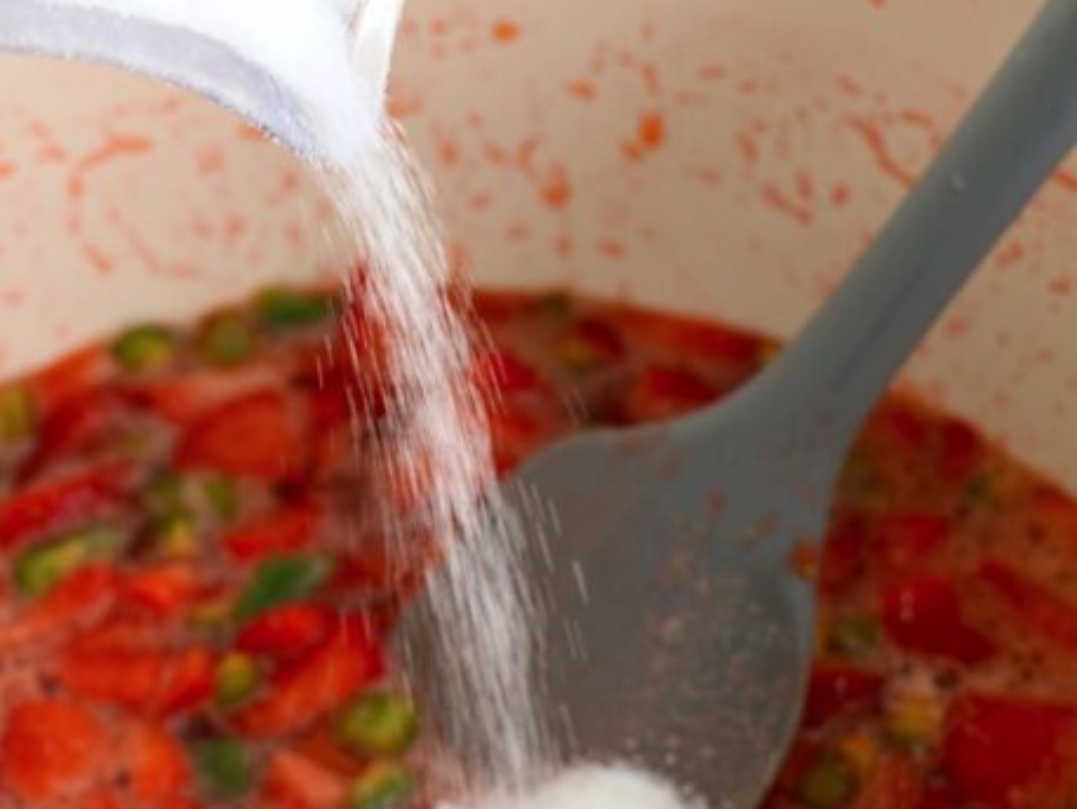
How far back from the lens is the stream of pouring sugar in centimetres? No need to be exact. Tell me briefly. Around 56 cm.
